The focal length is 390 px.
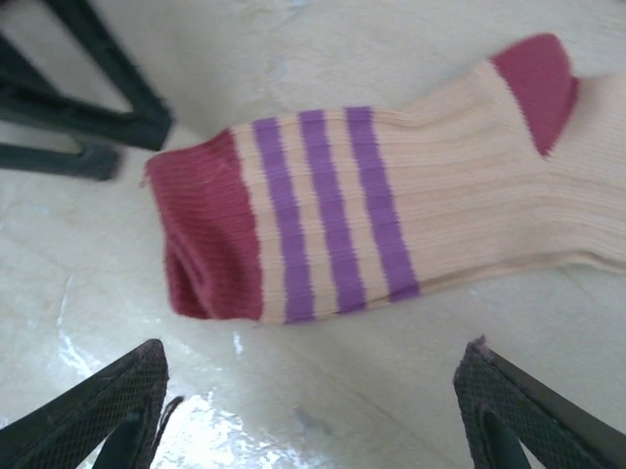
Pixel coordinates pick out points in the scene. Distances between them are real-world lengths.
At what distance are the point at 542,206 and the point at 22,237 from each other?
0.775 feet

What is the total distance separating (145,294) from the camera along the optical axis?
6.63 inches

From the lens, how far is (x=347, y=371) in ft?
0.51

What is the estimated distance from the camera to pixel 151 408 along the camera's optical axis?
8.8 cm

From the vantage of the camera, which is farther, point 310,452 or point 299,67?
point 299,67

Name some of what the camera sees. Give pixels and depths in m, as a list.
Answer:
- beige sock [391,215]: 0.169 m

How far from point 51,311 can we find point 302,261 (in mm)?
114

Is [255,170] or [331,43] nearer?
[255,170]

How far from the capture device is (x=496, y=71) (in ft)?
0.54

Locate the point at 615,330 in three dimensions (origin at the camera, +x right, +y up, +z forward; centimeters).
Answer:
(12.3, -4.0, 15.4)

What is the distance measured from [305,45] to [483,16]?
91 millimetres

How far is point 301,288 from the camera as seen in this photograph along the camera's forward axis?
0.16 m

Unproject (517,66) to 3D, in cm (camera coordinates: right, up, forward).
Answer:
(8.9, 7.1, 16.4)

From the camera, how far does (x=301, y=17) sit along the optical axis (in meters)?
0.20

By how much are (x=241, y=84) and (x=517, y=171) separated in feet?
0.45

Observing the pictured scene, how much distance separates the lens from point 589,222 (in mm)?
165

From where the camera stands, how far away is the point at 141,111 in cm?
12.5
